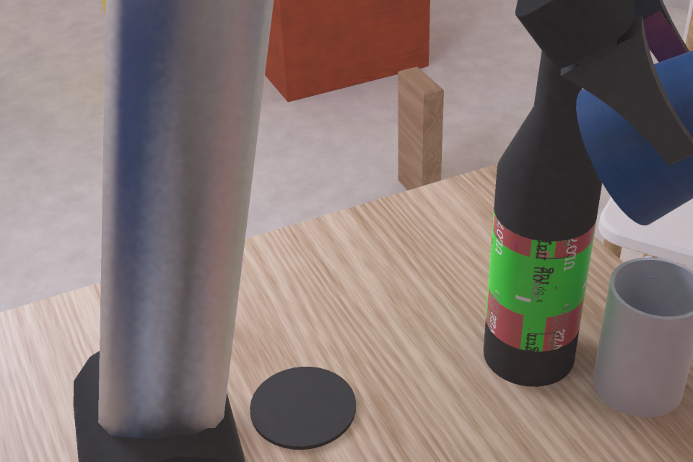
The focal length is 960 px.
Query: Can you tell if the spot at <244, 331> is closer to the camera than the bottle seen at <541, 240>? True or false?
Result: false
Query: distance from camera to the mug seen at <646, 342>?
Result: 70.6 cm
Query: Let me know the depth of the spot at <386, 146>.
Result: 250.0 cm
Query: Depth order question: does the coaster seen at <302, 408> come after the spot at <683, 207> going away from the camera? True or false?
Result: false
